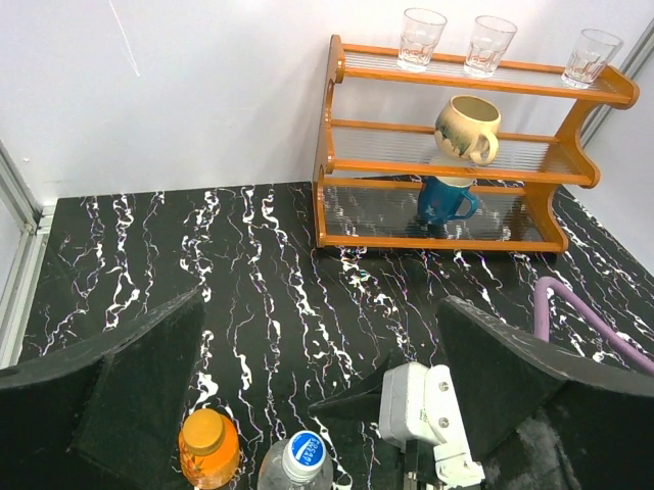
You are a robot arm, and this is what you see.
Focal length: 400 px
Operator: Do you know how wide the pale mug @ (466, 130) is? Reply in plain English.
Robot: I'd estimate 0.097 meters.
